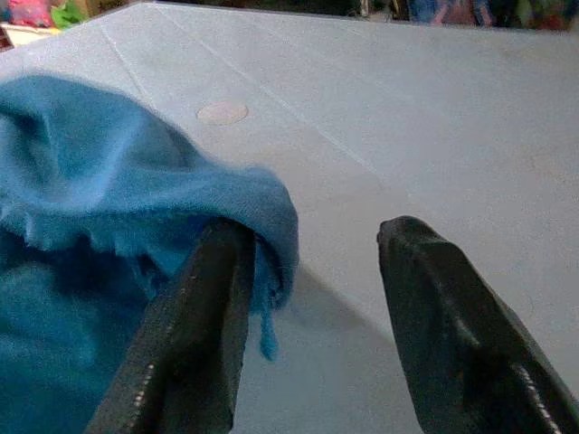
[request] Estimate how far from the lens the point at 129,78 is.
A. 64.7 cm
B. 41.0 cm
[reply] B. 41.0 cm
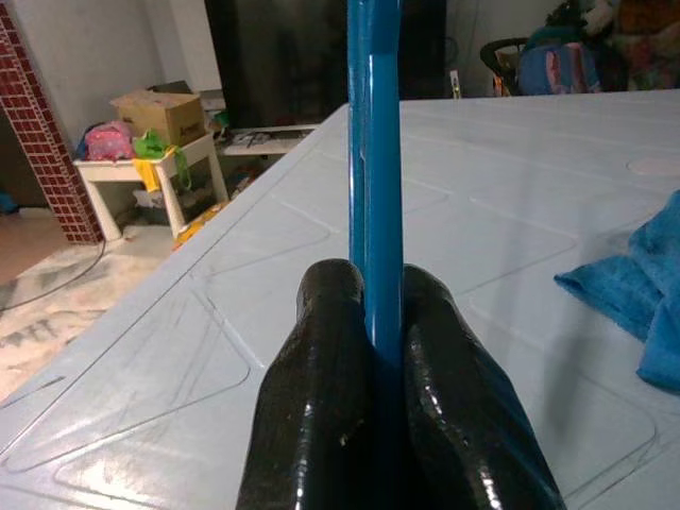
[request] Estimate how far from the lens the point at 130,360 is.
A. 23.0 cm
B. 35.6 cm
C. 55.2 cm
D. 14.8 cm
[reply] A. 23.0 cm
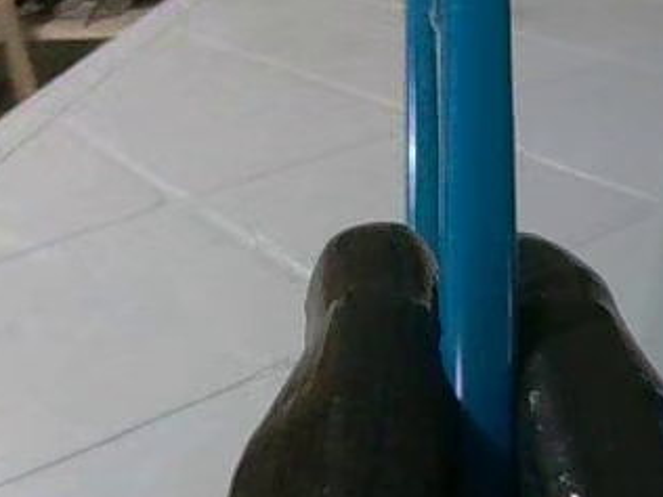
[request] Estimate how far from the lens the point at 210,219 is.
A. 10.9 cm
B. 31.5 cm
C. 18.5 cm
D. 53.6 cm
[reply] B. 31.5 cm
